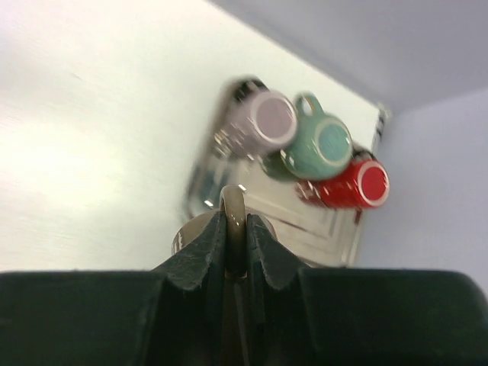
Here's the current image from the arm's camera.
Would sliding the red mug located at (361,187) leftward in the image start closing the horizontal gap to the mauve mug located at (260,125)?
yes
Which side edge of the image, right or left, would the red mug located at (361,187) reach first if pushed sideways along the shortest route out?
right
